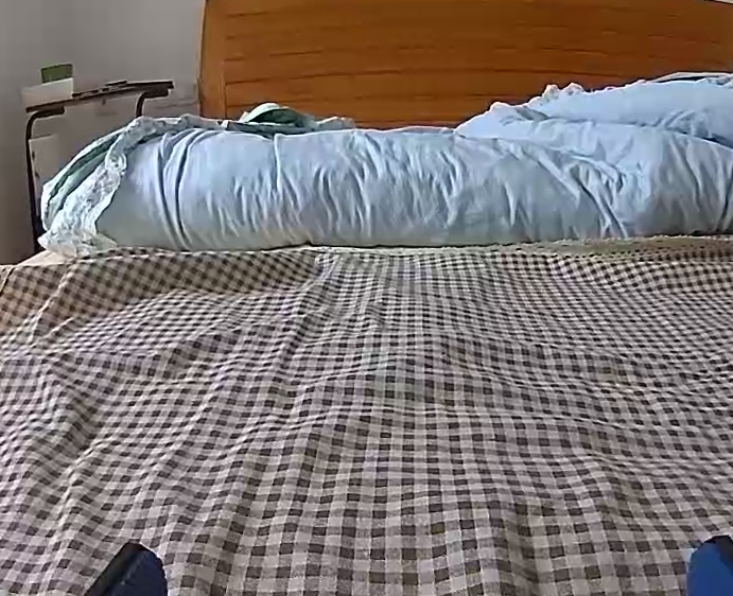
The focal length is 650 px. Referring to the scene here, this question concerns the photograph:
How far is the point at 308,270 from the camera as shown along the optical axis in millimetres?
769

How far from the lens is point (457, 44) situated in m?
1.899

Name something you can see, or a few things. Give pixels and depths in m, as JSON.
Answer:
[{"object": "crumpled soft blue quilt", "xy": [486, 172], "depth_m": 0.844}, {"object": "satin wood headboard", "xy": [470, 50], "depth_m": 1.900}]

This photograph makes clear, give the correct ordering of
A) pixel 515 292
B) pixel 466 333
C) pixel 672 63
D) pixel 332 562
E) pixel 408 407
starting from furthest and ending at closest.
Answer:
pixel 672 63
pixel 515 292
pixel 466 333
pixel 408 407
pixel 332 562

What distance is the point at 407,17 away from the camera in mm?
1896

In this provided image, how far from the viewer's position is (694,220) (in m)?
0.761

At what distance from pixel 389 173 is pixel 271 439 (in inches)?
22.76

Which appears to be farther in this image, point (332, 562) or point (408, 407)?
point (408, 407)

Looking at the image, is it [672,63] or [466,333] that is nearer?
[466,333]

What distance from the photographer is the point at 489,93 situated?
1.922 metres

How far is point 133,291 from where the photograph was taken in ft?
2.151

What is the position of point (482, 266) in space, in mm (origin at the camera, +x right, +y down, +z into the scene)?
(137, -38, 773)

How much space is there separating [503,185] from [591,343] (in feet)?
1.137

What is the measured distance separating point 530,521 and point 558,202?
2.016 ft

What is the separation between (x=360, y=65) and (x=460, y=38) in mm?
319

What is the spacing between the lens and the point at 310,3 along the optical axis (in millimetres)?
1908

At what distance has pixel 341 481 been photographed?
312mm

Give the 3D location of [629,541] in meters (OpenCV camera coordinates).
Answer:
(0.110, 0.101, 0.244)
